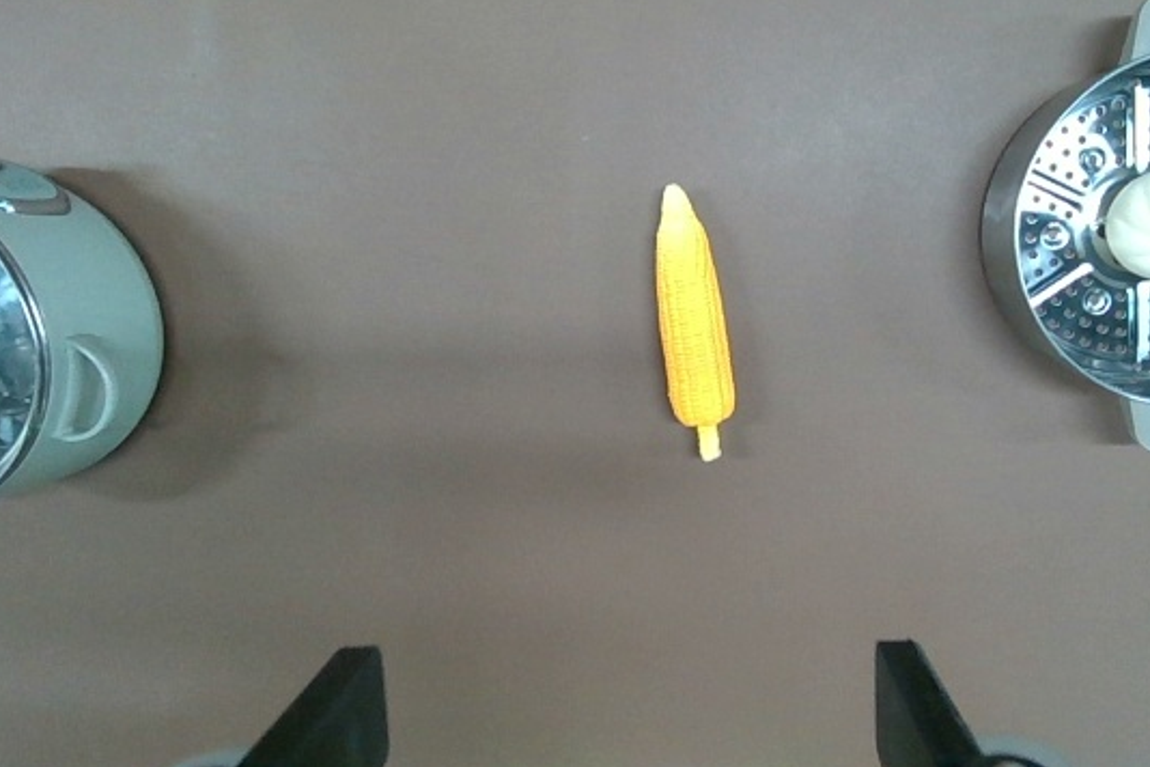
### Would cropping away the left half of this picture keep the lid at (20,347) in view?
no

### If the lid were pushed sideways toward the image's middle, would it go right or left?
right

